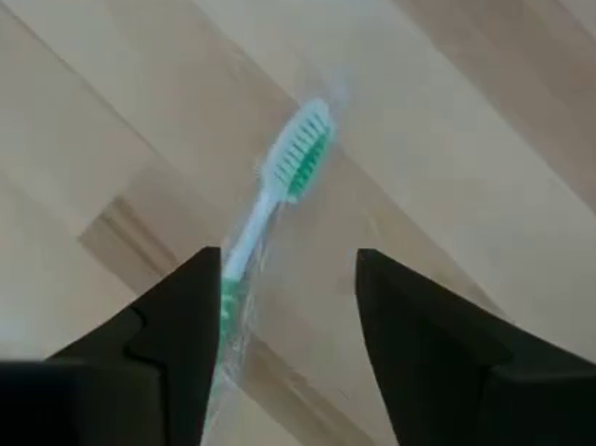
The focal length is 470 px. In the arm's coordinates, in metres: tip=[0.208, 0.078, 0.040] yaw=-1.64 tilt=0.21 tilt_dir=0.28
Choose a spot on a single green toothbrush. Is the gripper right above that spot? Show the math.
Single green toothbrush: pixel (291, 161)
Going straight down, the gripper lands at: (287, 216)
Error right in the image ≈ 0.001 m
Error up in the image ≈ 0.019 m
Image right, in the arm's axes = (cos(yaw), sin(yaw)) = (cos(-1.64), sin(-1.64)) = (-0.069, -0.998)
Image up, in the arm's axes = (-sin(yaw), cos(yaw)) = (0.998, -0.069)
Move = error right × image right + error up × image up = 0.001 × (-0.069, -0.998) + 0.019 × (0.998, -0.069) = (0.019, -0.002) m
New position = tip + move = (0.208, 0.078) + (0.019, -0.002) = (0.227, 0.076) m
Distance to move = √(0.019² + (-0.002)²) = 0.019 m
Lined up (within 0.02 m)? 0.019 < 0.02, so yes
